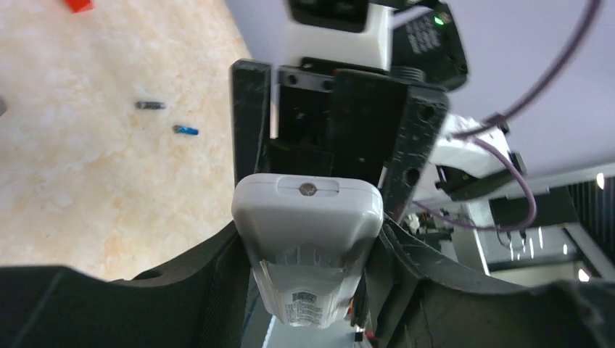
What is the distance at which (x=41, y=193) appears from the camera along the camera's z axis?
0.940ft

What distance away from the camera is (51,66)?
0.322 metres

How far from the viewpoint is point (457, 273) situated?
8.1 centimetres

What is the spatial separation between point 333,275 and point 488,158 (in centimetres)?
35.9

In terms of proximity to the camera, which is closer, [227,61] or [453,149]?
[453,149]

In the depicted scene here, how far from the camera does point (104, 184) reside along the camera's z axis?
344mm

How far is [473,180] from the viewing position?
460 mm

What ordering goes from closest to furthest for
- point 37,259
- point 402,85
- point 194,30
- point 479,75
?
1. point 402,85
2. point 37,259
3. point 194,30
4. point 479,75

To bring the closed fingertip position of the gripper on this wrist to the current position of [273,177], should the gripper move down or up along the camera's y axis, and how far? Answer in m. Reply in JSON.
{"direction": "up", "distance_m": 0.018}

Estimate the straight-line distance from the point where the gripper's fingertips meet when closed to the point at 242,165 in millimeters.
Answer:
50

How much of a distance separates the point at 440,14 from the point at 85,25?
39.7 centimetres

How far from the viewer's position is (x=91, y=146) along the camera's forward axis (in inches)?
13.40

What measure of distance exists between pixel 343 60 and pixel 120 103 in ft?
1.113

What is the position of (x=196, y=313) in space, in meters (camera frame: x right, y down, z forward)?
(-0.025, 0.030, 0.068)

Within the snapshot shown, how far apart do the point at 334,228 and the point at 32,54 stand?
1.248 feet

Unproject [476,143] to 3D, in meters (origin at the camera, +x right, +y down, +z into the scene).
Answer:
(0.200, -0.037, 0.382)

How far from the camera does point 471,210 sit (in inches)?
40.77

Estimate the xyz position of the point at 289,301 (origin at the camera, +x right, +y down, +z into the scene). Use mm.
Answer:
(-11, 59, 143)

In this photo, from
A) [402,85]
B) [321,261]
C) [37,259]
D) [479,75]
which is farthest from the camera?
[479,75]

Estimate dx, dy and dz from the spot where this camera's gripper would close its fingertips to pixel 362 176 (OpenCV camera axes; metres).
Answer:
(0.029, -0.018, 0.036)

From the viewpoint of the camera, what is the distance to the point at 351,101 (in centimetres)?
16.7

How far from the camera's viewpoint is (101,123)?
0.359 m

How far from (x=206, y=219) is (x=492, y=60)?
2.321 feet

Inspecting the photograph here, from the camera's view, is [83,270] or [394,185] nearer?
[394,185]

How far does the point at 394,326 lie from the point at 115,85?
428 millimetres

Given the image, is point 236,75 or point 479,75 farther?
point 479,75

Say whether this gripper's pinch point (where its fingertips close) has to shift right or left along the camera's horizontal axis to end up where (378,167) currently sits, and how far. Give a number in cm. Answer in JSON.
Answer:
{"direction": "right", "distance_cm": 3.8}
